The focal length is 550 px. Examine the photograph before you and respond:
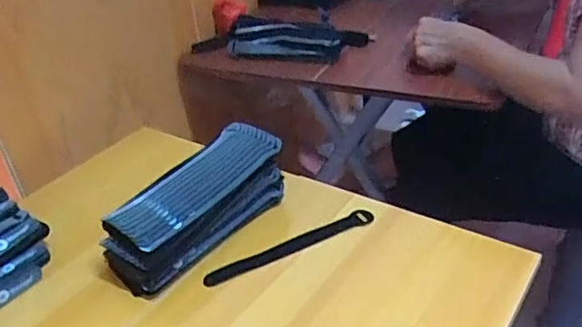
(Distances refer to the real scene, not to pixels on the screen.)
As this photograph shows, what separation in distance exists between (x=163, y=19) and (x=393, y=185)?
54.7cm

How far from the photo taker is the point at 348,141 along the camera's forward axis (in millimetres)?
1334

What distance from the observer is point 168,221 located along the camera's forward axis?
552 millimetres

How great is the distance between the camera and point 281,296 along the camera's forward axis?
0.532 metres

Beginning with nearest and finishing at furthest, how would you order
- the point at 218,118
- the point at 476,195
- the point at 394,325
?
the point at 394,325, the point at 476,195, the point at 218,118

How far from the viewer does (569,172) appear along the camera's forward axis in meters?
0.827

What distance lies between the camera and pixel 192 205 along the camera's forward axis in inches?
22.31

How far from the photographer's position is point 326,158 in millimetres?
1410

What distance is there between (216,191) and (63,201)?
24.9cm

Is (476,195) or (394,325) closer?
(394,325)

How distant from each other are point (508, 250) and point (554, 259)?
1.684 ft

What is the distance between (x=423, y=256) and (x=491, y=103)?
11.87 inches

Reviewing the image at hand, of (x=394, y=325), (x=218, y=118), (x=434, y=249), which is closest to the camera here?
(x=394, y=325)

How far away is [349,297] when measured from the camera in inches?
20.75

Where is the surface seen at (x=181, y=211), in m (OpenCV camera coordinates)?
(-0.111, 0.049, 0.561)

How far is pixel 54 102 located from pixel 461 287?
0.638 m

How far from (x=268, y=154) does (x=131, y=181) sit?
22.6cm

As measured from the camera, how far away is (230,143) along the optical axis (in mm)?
643

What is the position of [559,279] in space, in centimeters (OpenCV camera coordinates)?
(48.8, 21.0, 100.6)

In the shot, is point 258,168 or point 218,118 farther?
point 218,118

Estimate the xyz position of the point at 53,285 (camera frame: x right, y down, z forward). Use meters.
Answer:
(-0.259, 0.133, 0.605)

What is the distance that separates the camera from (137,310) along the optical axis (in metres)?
0.544
